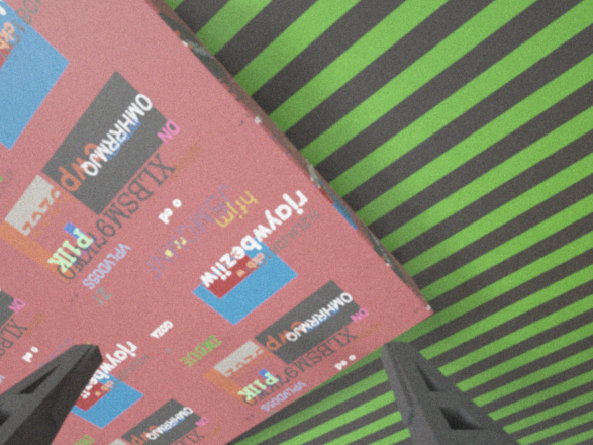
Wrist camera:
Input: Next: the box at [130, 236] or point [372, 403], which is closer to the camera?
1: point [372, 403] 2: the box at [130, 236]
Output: 2
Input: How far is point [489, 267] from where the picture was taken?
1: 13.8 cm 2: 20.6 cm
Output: 1
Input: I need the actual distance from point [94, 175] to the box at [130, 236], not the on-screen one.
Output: 2.0 cm
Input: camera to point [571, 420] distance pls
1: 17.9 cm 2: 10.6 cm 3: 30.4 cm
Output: 1
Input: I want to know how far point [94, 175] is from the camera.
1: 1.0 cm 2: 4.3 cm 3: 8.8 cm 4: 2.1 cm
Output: 3
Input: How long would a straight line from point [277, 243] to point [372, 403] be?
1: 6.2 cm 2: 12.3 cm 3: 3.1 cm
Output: 2
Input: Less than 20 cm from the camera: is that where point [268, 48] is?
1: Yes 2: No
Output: 1
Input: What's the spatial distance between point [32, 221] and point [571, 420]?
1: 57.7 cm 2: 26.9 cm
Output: 2
